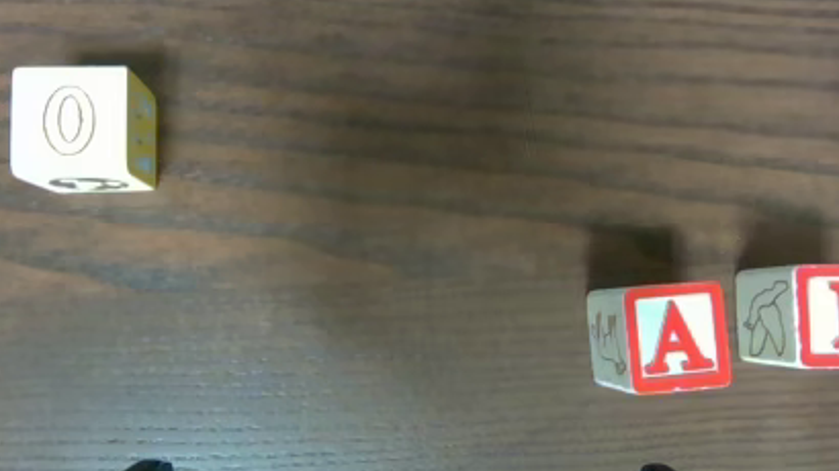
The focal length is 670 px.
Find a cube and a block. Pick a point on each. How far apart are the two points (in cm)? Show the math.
Cube: pixel (813, 308), depth ≈ 19.0 cm
Block: pixel (659, 334), depth ≈ 18.6 cm
Offset in the image plane ≈ 4.7 cm
Depth offset = 19.0 − 18.6 = 0.4 cm
Distance = √(offset in the image plane² + depth offset²) = √(4.7² + 0.4²) = 4.7 cm
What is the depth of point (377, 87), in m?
0.215
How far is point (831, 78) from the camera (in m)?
0.228
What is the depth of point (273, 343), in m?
0.207
